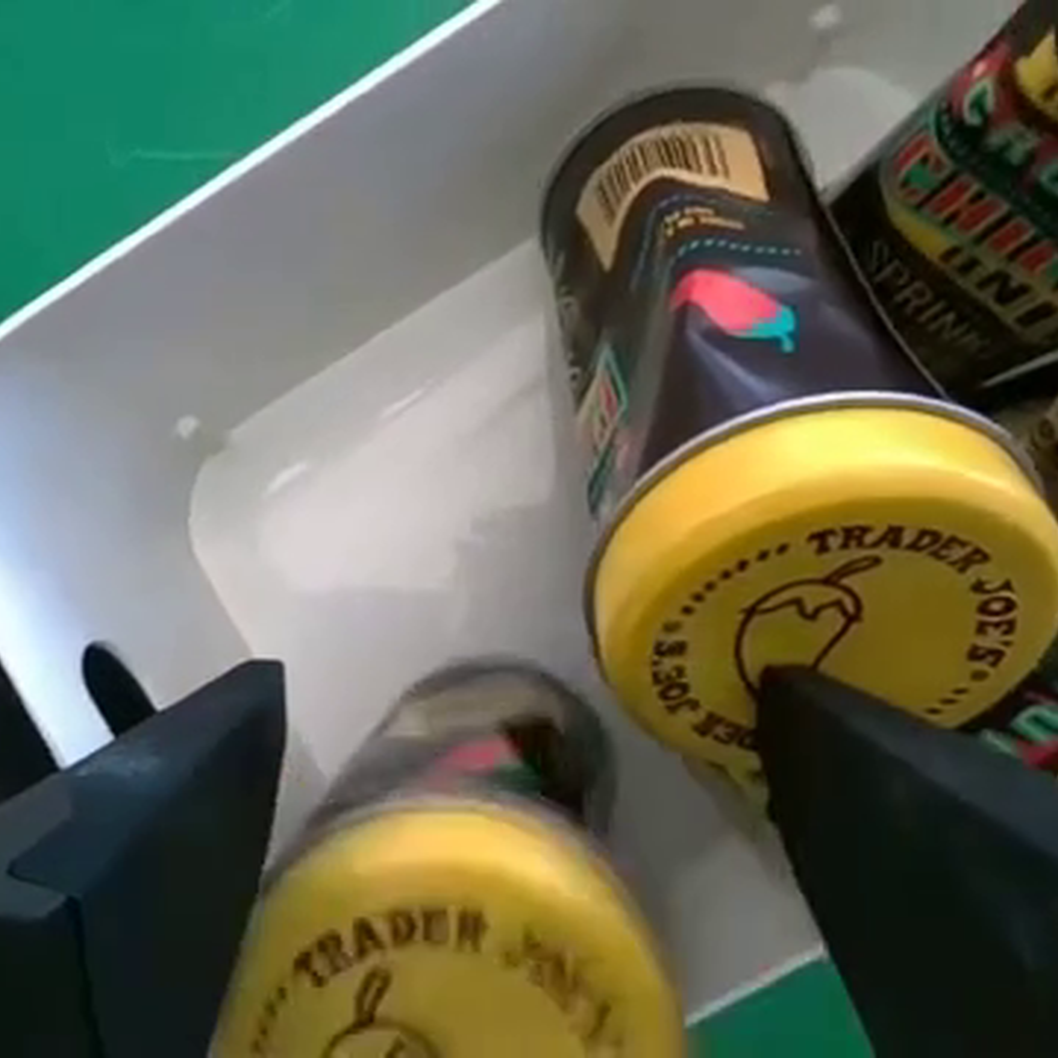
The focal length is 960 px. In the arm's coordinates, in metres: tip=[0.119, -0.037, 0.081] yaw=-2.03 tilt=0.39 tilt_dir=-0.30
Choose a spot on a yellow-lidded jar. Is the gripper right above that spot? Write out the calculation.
Yellow-lidded jar: at (445, 886)
Where the gripper would land: (487, 647)
Offset right in the image ~ -0.005 m
Offset up in the image ~ -0.012 m
Image right, in the arm's axes = (cos(yaw), sin(yaw)) = (cos(-2.03), sin(-2.03)) = (-0.443, -0.896)
Image up, in the arm's axes = (-sin(yaw), cos(yaw)) = (0.896, -0.443)
Move = offset right * image right + offset up * image up = -0.005 * (-0.443, -0.896) + (-0.012) * (0.896, -0.443) = (-0.009, 0.010) m
New position = tip + move = (0.119, -0.037) + (-0.009, 0.010) = (0.110, -0.027) m
Distance to move = sqrt((-0.009)**2 + 0.010**2) = 0.013 m
Lined up (within 0.02 m)? 0.013 < 0.02, so yes
